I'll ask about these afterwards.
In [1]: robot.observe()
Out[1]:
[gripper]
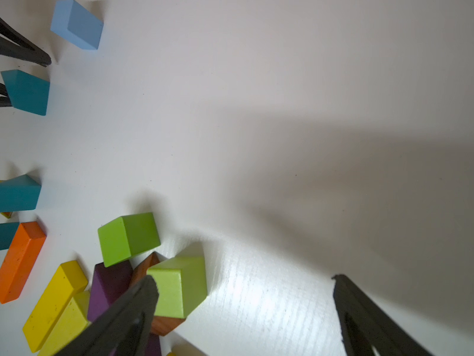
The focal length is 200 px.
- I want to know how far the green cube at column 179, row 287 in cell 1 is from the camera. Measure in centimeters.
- 13.3 centimetres
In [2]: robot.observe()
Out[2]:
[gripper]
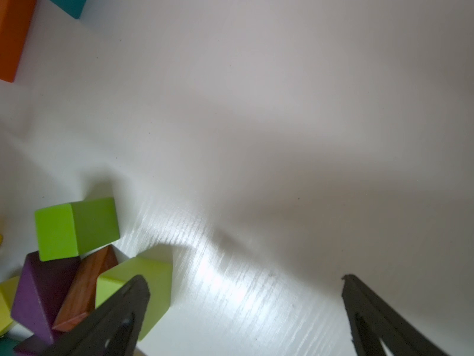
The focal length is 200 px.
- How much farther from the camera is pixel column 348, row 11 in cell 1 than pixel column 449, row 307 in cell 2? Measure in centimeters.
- 2.8 centimetres
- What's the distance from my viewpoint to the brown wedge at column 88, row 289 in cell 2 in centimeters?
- 12.5 centimetres
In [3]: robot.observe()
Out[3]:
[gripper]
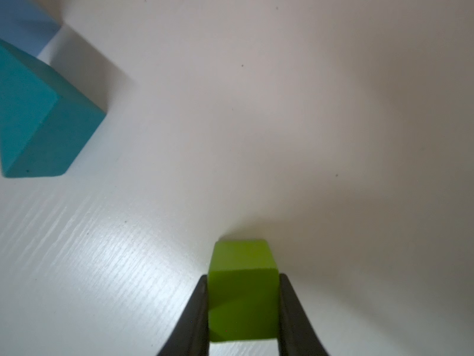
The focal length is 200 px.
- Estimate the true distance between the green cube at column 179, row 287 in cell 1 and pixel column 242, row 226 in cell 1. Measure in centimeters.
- 5.7 centimetres
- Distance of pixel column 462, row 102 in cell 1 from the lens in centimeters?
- 11.3 centimetres
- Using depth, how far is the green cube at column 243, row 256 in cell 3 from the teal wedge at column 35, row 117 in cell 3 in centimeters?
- 10.6 centimetres
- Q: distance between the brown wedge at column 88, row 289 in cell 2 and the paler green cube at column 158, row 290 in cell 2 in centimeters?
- 4.5 centimetres
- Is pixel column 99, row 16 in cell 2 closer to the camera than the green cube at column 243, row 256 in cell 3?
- no
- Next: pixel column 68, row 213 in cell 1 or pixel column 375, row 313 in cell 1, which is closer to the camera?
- pixel column 375, row 313 in cell 1
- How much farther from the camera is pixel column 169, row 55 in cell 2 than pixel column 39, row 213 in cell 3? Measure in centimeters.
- 2.4 centimetres
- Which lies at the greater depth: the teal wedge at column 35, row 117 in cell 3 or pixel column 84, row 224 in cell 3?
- pixel column 84, row 224 in cell 3
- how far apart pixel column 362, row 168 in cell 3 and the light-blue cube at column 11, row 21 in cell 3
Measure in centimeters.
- 18.8 centimetres
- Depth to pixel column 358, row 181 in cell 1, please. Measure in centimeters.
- 12.7 centimetres
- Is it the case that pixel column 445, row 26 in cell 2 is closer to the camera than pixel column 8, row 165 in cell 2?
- yes
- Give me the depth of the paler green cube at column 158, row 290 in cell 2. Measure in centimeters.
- 12.1 centimetres
